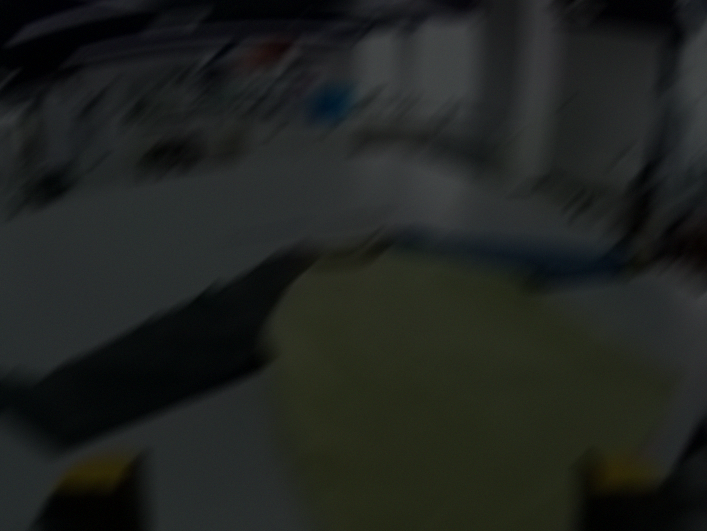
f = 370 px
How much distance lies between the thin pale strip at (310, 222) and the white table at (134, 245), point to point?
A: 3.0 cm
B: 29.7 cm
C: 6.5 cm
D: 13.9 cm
B

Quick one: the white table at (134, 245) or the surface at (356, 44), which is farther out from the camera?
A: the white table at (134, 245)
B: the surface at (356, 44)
B

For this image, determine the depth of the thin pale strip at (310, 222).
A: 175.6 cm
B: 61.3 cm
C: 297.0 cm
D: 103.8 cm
B

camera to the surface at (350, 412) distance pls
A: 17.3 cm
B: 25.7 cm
B

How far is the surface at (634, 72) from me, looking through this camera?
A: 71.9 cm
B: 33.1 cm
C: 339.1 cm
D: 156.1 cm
C

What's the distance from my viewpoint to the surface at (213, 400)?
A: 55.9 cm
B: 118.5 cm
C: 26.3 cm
C

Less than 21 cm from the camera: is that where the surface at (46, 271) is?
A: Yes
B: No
B

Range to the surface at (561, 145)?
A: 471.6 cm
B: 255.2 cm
A

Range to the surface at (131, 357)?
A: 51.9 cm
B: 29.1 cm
B

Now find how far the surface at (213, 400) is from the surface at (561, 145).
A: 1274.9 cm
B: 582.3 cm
B

